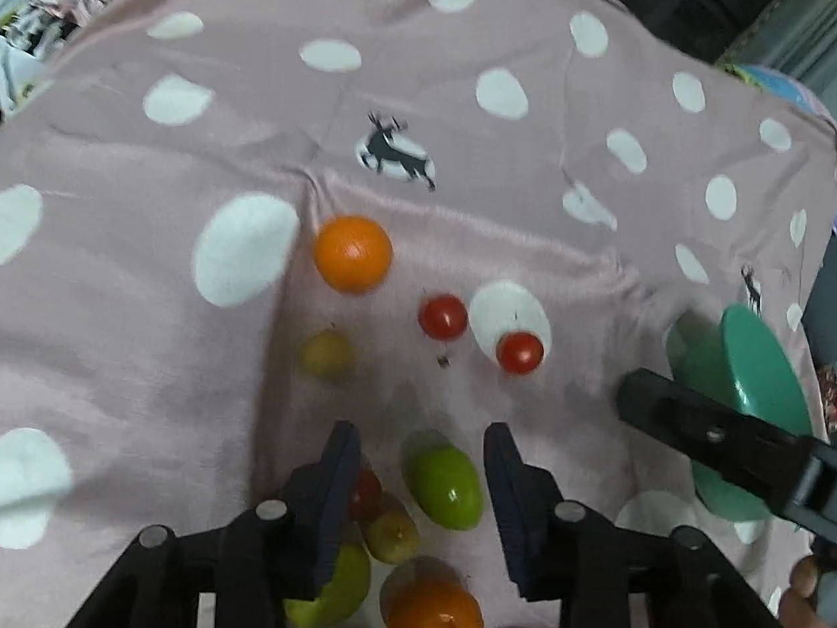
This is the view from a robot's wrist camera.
<question>Turn the image upside down: which of the orange @ (351,252) or the green apple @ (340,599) would now appear lower? Return JSON.</question>
<answer>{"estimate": "the orange"}</answer>
<question>If a depth image from this camera shows near things brighter, would the green apple appear brighter than the orange @ (351,252)? Return JSON.</question>
<answer>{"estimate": "yes"}</answer>
